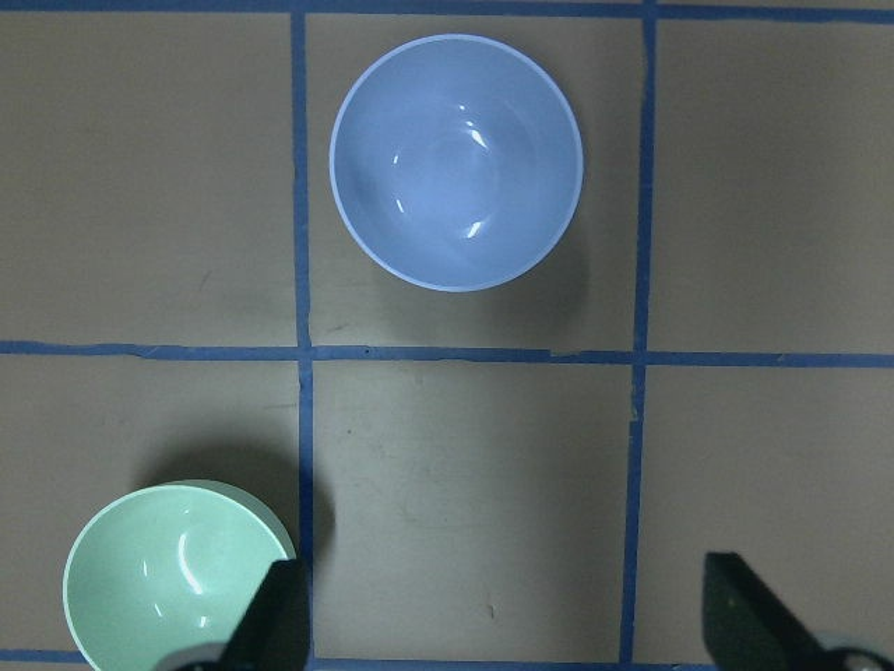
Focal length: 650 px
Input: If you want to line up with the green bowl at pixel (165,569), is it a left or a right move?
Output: left
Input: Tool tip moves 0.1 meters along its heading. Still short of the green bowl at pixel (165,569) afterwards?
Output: yep
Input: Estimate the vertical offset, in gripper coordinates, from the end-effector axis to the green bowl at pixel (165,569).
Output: 0.146 meters down
